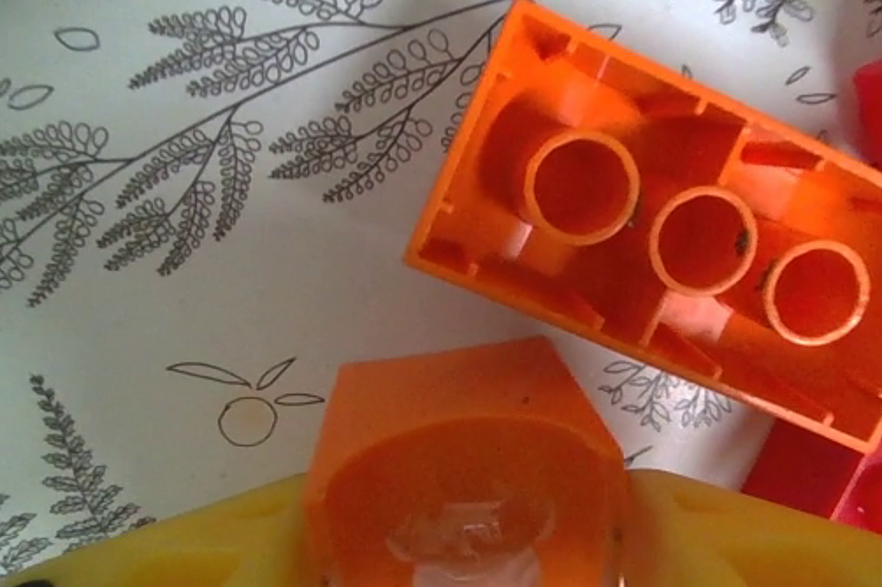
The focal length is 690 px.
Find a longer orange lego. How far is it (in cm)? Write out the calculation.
Pixel: (615, 201)
Endpoints: (637, 358), (756, 111)
Size in the image = √((756 - 637)² + (358 - 111)²) = 274 px
Real size ≈ 3.1 cm
Distance = focal length · real size / size in the image = 690 · 3.1 / 274 = 7.8 cm
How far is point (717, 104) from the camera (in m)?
0.076
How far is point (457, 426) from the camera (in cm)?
8.0
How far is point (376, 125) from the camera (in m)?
0.096
